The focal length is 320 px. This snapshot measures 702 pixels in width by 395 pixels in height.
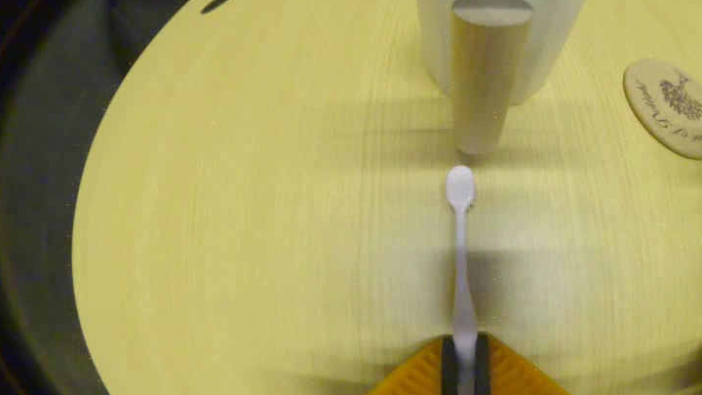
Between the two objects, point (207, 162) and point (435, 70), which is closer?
point (435, 70)

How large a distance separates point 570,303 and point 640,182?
3.62 inches

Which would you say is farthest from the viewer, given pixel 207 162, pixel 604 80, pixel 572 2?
pixel 207 162

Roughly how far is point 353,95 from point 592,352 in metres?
0.223

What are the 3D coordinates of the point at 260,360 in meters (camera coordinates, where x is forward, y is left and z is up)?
(0.161, 0.064, -0.108)

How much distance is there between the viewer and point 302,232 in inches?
6.82

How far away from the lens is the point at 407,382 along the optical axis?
0.323 feet

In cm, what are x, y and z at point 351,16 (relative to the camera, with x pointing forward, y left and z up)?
(22.2, 1.4, 17.2)

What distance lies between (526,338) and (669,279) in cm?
9.7

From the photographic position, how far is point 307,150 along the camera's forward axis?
0.617 ft

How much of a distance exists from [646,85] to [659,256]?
138 millimetres

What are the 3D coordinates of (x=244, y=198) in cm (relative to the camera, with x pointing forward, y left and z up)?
(19.4, 7.1, 0.0)

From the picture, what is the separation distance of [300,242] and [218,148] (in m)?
0.110

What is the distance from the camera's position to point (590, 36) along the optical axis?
15.2cm

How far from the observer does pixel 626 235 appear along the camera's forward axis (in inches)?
4.50

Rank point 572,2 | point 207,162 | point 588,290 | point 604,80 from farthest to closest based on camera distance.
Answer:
1. point 207,162
2. point 604,80
3. point 588,290
4. point 572,2

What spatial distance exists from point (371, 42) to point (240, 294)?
0.688 feet

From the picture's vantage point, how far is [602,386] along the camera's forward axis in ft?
0.310

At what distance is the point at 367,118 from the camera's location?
0.182 m

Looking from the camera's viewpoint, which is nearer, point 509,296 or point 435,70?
point 509,296

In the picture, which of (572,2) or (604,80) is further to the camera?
(604,80)

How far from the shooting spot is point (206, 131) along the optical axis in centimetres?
23.0

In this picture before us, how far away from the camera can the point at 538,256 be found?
12.9 centimetres
